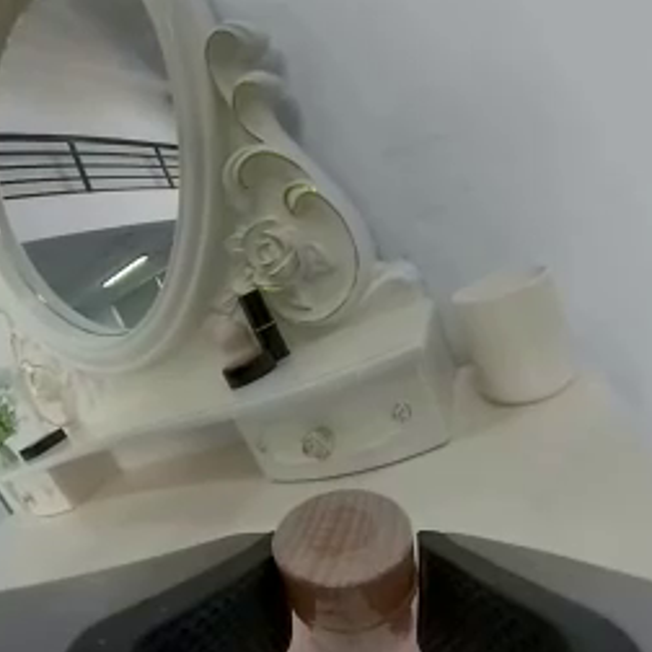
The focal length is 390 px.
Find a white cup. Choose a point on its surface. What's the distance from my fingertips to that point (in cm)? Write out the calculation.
Where the fingertips would meet: at (332, 522), depth ≈ 10.7 cm
White cup: at (516, 329), depth ≈ 27.9 cm
Ahead = object depth − fingertip depth = 27.9 − 10.7 = 17.2 cm
Right of the fingertips ≈ 12.5 cm
Down from the fingertips ≈ -5.9 cm
Distance = √(ahead² + right² + down²) = √(17.2² + 12.5² + (-5.9)²) = 22.1 cm
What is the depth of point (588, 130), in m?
0.311
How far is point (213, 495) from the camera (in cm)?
37.2
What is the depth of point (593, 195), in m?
0.328
